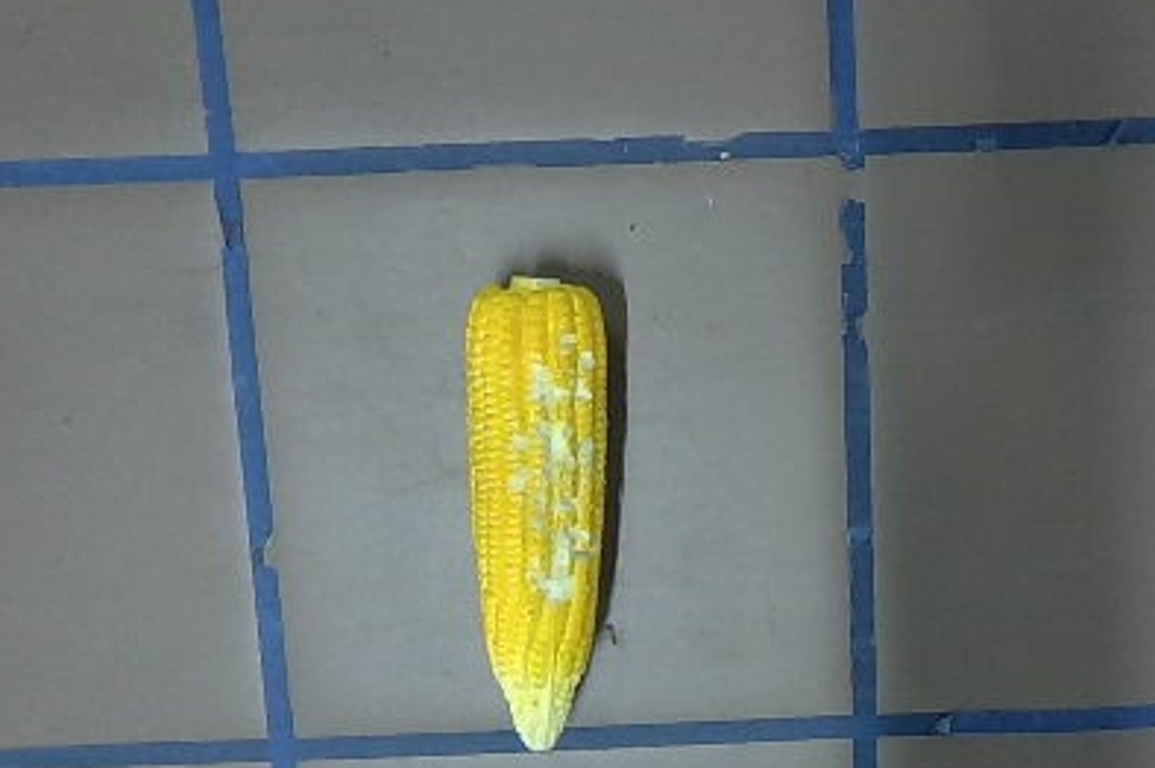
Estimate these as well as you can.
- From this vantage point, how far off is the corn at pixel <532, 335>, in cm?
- Approximately 48.2 centimetres.
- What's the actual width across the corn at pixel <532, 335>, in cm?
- My estimate is 4.7 centimetres.
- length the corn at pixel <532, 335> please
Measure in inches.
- Somewhere around 7.1 inches.
